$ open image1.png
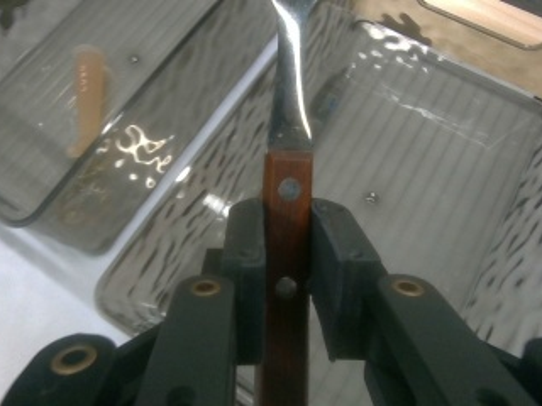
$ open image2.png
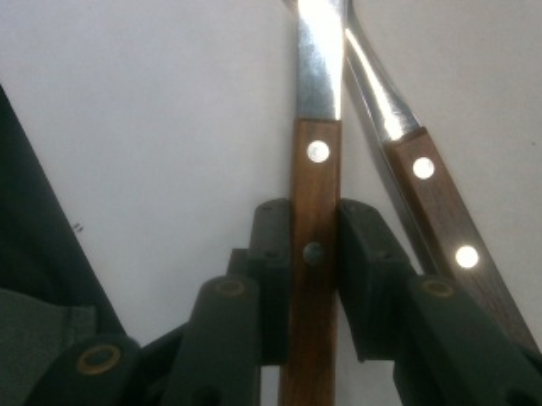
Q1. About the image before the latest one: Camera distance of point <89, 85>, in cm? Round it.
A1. About 25 cm from the camera.

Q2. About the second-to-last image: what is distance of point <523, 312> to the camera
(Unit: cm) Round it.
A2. Roughly 17 cm.

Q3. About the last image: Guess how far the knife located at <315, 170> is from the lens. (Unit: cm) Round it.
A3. Estimated at 9 cm.

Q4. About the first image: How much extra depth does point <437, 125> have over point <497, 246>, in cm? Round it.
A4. Depth difference is 4 cm.

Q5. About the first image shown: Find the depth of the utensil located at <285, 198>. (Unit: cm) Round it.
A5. Roughly 9 cm.

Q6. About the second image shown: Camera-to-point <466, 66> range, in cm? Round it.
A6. 11 cm or so.

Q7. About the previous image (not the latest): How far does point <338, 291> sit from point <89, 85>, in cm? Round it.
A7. My estimate is 25 cm.

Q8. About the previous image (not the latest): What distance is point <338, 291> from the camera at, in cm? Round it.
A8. Around 7 cm.

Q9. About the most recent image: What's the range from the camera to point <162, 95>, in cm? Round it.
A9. Maybe 12 cm.

